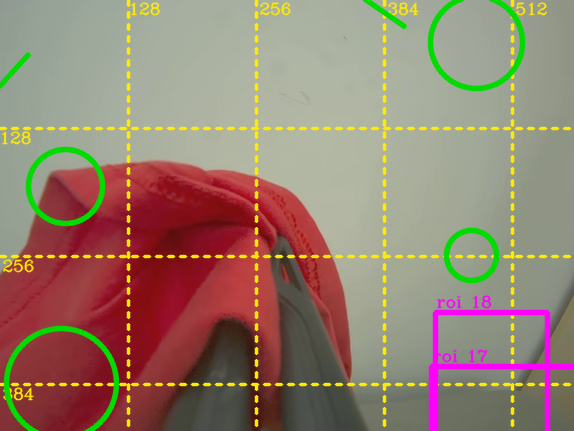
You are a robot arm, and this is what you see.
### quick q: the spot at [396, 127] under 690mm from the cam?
yes

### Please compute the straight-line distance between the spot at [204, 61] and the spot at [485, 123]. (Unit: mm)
454mm

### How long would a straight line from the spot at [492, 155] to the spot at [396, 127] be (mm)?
188mm

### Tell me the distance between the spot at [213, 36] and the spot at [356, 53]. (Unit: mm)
198mm

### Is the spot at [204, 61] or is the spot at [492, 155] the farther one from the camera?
the spot at [492, 155]

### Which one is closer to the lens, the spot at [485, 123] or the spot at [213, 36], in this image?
the spot at [213, 36]

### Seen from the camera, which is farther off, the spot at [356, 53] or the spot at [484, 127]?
the spot at [484, 127]

